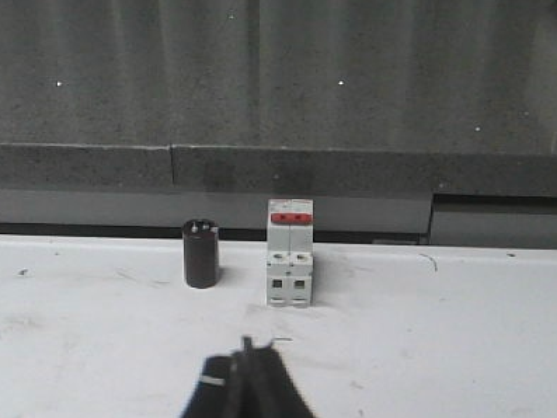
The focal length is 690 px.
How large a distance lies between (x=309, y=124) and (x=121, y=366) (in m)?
0.273

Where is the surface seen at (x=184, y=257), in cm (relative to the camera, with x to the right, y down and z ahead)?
(-7.8, 4.0, 56.6)

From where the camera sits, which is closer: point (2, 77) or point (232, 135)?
point (232, 135)

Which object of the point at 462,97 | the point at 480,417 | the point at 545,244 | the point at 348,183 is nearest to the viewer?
the point at 480,417

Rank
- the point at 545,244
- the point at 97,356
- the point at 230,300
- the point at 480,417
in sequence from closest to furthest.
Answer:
the point at 480,417 < the point at 97,356 < the point at 230,300 < the point at 545,244

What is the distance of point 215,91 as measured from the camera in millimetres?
695

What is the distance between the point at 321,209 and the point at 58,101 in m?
0.281

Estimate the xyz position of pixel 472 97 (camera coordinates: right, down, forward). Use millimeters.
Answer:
(186, -107, 685)

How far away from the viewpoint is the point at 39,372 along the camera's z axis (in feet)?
1.575

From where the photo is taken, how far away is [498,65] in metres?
0.765

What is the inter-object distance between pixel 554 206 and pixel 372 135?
0.552 ft

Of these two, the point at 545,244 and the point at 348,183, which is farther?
the point at 545,244

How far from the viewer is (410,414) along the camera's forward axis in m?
0.455

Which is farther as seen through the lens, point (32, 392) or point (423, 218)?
point (423, 218)

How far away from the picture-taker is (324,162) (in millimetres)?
584

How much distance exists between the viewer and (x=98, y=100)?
26.54 inches

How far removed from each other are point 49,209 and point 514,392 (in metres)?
0.416

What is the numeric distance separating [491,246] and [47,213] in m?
0.406

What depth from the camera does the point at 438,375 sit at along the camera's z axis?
0.487 metres

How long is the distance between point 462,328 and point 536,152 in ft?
0.523

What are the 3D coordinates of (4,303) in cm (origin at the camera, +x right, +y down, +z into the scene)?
(-22.1, 7.6, 54.5)

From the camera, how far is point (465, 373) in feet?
1.604

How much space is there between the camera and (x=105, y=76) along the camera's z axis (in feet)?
2.411
